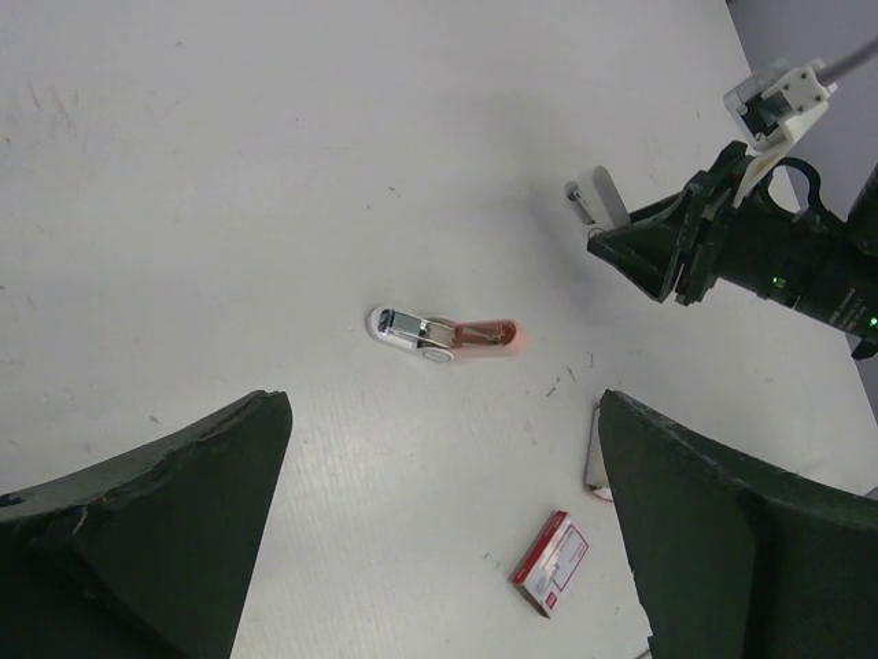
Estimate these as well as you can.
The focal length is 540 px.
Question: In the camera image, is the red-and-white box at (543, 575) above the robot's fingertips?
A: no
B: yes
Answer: A

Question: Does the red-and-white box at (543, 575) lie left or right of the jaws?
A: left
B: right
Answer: B

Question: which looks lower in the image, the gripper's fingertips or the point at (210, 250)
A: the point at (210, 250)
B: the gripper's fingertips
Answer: B

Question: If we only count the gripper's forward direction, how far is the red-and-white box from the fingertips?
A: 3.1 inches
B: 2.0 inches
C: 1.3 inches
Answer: C

